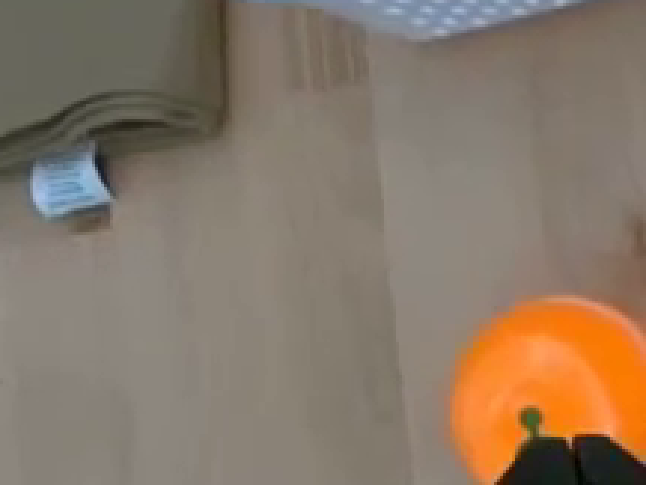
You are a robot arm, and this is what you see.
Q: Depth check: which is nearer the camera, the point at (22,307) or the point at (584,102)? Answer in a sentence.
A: Checking the point at (22,307) against the point at (584,102), the one with less depth is the point at (584,102).
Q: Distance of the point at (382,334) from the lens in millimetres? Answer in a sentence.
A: The camera sees the point at (382,334) at a depth of 276 mm.
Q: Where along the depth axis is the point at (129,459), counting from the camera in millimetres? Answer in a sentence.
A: In this image, the depth of the point at (129,459) is roughly 313 mm.
